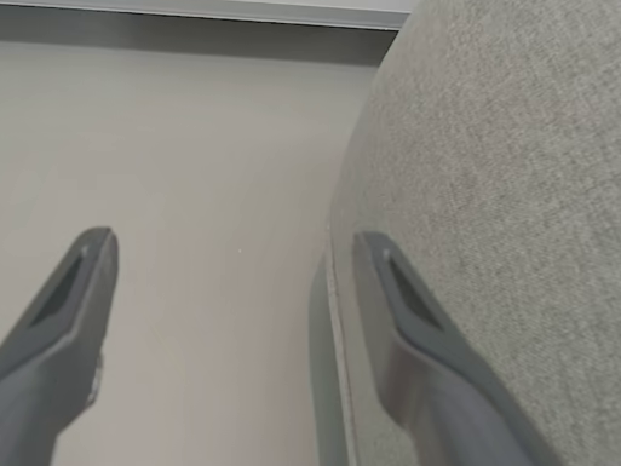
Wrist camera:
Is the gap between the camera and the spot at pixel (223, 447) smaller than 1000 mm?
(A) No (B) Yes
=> (B)
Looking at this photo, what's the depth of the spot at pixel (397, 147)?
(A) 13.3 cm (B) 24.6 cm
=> (B)
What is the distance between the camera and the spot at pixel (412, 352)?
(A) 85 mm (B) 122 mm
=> (A)
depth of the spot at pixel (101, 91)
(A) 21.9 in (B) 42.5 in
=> (A)
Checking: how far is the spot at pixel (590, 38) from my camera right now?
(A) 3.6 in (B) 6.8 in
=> (B)
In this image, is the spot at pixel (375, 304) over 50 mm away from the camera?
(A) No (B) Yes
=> (B)
